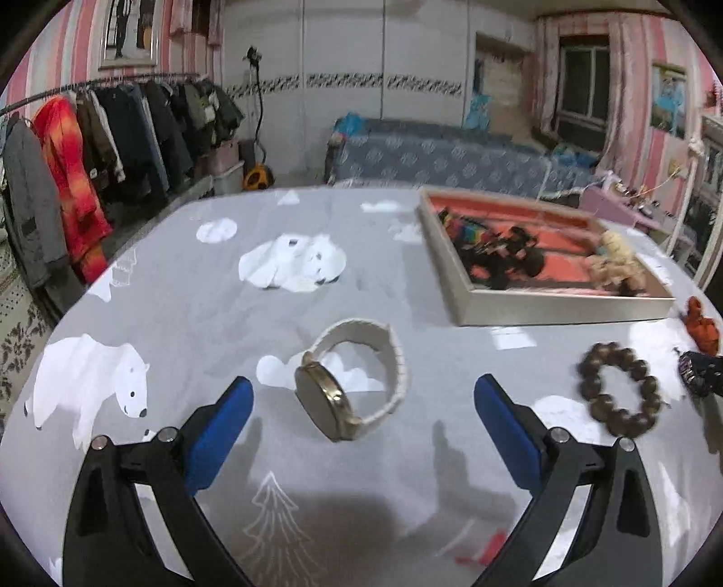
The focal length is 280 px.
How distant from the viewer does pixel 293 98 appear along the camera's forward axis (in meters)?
2.578

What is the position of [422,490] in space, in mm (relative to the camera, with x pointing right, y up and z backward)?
(31, -98, -114)

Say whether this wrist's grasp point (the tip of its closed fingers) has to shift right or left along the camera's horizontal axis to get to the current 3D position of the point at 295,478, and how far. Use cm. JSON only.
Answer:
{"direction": "left", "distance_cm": 3.4}

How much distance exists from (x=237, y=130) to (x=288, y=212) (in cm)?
333.0

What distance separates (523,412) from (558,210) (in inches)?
17.47

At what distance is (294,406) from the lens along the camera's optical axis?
0.499 feet

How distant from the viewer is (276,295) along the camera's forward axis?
22.9 cm

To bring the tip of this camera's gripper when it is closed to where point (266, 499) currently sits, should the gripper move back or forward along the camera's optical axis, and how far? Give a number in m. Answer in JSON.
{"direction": "back", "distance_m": 0.024}

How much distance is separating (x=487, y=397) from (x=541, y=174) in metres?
1.816

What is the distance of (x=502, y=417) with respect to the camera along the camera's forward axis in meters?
0.082

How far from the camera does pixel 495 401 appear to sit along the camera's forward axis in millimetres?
89

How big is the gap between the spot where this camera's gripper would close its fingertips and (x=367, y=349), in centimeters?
5.7

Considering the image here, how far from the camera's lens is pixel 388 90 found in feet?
8.485

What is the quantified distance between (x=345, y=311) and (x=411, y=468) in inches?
5.04

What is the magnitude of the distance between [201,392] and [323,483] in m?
0.098

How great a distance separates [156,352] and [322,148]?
339.8cm

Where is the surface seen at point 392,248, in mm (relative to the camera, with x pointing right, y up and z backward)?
(32, 51, -294)

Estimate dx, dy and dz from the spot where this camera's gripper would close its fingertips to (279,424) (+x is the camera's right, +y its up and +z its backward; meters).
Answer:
(-0.047, -0.038, -0.012)

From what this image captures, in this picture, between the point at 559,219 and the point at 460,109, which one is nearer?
the point at 559,219

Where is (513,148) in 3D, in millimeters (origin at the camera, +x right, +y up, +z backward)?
(1533, 1503, -2226)

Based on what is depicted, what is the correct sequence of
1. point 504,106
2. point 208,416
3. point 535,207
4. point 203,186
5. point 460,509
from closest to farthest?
point 208,416
point 460,509
point 535,207
point 203,186
point 504,106

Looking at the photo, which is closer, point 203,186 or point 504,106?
point 203,186

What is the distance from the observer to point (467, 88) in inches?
98.95

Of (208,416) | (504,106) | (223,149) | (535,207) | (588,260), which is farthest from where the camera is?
(504,106)

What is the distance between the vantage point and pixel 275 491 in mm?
111

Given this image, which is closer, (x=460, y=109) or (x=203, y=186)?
(x=203, y=186)

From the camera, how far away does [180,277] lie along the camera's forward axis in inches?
9.65
